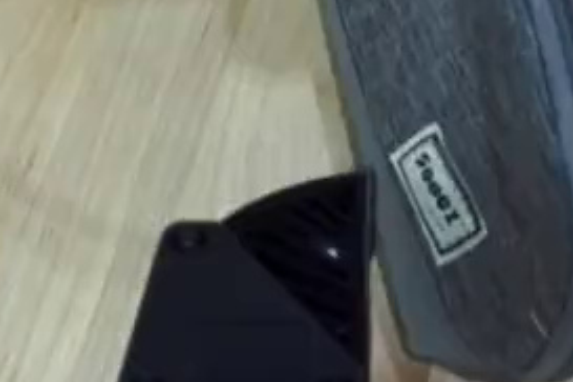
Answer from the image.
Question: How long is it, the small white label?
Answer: approximately 1.5 inches

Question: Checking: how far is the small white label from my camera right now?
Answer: approximately 8.8 inches

